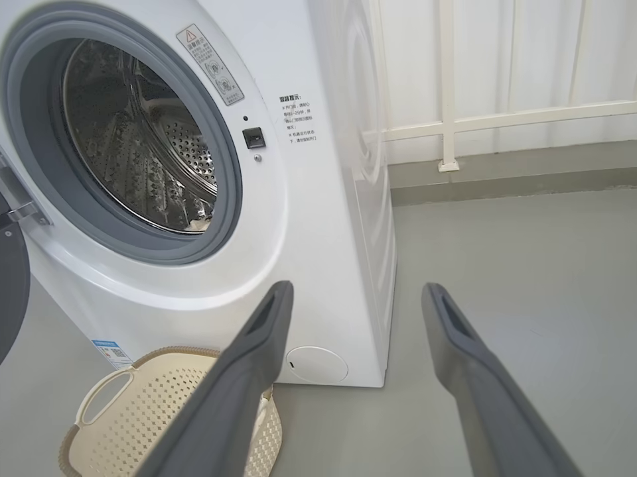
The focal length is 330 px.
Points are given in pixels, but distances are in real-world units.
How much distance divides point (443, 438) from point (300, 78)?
0.50 meters

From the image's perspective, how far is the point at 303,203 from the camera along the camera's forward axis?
0.37 metres

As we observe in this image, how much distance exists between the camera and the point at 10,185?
18.61 inches

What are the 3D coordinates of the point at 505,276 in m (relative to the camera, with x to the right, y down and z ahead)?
(0.432, 0.089, 0.709)

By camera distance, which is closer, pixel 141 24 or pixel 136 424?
pixel 141 24

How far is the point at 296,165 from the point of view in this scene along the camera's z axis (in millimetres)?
346

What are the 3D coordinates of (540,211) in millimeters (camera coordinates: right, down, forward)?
(663, -80, 907)

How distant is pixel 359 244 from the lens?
40.0cm

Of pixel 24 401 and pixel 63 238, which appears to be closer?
pixel 63 238

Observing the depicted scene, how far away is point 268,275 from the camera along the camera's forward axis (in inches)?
17.38

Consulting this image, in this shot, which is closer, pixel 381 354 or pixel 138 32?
pixel 138 32

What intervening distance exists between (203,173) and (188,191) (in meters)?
0.05

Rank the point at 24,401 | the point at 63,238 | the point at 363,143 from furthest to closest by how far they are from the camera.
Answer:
the point at 24,401 → the point at 63,238 → the point at 363,143

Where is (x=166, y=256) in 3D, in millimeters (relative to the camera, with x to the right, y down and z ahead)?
(-224, 26, 500)

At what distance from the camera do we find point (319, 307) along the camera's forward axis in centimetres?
45.2

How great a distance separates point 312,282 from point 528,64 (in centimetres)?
97.1

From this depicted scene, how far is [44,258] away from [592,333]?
36.75 inches

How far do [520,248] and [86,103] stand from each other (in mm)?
952

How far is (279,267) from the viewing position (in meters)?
0.43

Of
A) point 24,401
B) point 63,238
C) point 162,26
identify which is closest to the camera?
point 162,26

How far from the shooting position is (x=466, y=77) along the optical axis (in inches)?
37.17

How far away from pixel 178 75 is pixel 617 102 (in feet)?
3.92

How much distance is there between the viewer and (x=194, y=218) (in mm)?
645
